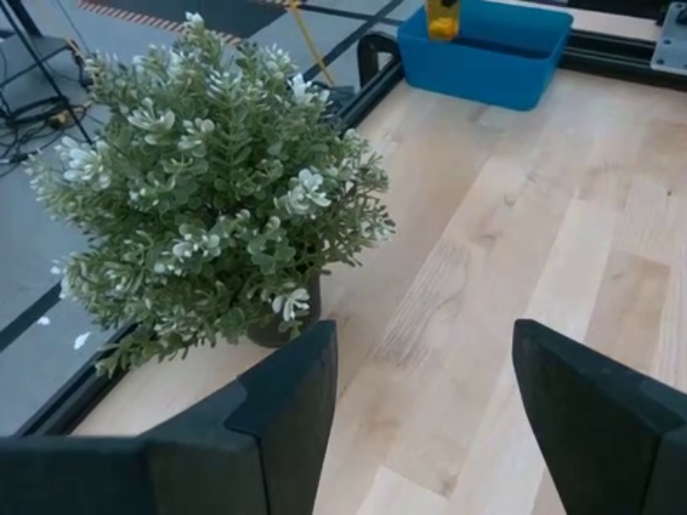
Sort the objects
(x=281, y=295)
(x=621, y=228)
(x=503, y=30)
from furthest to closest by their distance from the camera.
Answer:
(x=503, y=30) → (x=621, y=228) → (x=281, y=295)

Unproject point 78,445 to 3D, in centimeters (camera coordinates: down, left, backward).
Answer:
(1.5, 2.0, -3.7)

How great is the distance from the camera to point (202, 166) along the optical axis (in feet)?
0.687

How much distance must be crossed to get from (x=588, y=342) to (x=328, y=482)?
0.694 ft

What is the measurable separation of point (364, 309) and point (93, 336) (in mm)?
1370

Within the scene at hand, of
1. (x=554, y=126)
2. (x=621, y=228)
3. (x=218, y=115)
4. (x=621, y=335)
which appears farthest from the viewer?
(x=554, y=126)

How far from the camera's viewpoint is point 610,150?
0.462 m

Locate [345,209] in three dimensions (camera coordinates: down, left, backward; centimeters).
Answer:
(-2.7, -0.2, -26.7)

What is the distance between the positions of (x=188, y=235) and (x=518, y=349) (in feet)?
0.484

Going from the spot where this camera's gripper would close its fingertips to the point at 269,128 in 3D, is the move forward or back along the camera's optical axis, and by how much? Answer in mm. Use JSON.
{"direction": "forward", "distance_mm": 116}

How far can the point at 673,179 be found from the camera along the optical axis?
0.422 metres

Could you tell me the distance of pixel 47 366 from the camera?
1.437 metres

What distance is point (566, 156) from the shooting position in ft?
1.524

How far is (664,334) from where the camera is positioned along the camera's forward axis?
1.064 ft

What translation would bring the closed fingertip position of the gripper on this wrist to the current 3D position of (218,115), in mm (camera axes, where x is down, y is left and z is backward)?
(-84, 76, -107)

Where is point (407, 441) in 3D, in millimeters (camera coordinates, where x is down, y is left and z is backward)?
(122, -43, -304)

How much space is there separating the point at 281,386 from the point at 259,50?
8.40 inches

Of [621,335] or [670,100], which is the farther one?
[670,100]

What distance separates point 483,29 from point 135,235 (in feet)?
1.740

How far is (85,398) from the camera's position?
35.2cm

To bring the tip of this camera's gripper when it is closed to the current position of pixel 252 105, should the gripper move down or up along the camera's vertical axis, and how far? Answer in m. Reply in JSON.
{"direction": "up", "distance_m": 0.090}

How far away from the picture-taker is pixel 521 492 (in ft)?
0.893

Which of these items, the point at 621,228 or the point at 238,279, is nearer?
the point at 238,279

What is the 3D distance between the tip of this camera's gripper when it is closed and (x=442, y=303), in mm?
269

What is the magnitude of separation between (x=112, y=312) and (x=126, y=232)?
4.4 cm

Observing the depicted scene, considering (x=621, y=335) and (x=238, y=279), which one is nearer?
(x=238, y=279)

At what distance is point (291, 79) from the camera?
23.1cm
